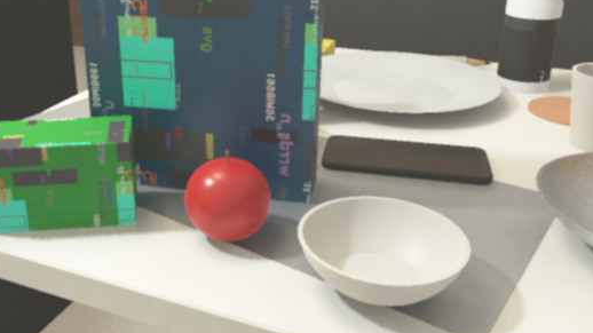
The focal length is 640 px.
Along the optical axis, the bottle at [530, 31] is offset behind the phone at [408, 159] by 0.187m.
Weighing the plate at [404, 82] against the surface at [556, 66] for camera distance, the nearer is the plate at [404, 82].
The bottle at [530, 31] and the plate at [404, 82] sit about 0.163m from each other.
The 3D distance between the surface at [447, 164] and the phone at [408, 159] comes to 0.036m.
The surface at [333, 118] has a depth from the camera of 0.758m.
